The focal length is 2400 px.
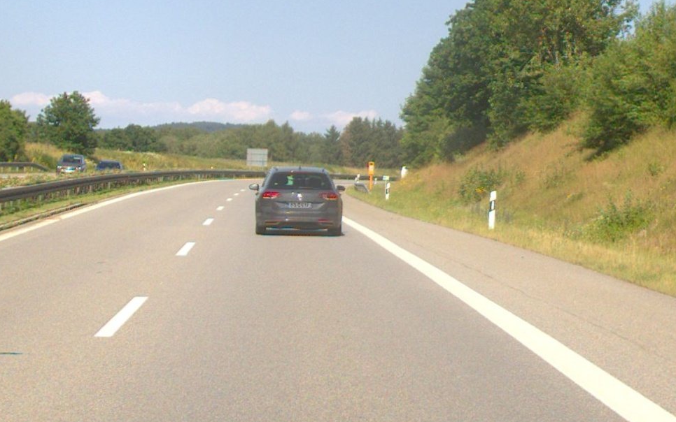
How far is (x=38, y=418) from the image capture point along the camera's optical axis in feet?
45.9

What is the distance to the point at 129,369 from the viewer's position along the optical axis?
56.4 ft

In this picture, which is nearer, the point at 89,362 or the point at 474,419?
the point at 474,419

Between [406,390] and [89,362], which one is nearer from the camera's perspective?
[406,390]

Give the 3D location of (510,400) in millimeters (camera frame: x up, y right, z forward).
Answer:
(-1190, 1088, 15127)

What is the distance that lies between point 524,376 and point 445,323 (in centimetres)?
538

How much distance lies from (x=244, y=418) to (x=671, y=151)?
61865 millimetres

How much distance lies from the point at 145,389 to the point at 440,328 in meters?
6.26

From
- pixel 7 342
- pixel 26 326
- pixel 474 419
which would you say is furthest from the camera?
pixel 26 326

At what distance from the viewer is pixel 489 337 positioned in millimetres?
20450

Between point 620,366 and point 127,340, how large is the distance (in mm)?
4237

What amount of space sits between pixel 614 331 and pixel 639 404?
20.6 feet

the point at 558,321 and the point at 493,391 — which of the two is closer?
the point at 493,391

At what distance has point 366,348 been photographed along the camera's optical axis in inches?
753

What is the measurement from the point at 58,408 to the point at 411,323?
26.3 ft

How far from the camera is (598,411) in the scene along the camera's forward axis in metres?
14.5

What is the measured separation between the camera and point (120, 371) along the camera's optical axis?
17.0 metres

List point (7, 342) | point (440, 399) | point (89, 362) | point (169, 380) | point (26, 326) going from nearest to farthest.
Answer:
point (440, 399)
point (169, 380)
point (89, 362)
point (7, 342)
point (26, 326)

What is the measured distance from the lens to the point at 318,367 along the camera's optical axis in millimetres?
17501

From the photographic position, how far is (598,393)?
51.3ft

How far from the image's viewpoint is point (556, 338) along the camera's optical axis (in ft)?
66.7

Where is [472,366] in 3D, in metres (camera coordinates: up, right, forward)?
(-1.13, 0.98, 17.59)

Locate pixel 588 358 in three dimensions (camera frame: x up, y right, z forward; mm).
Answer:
(-1145, 1958, 18721)
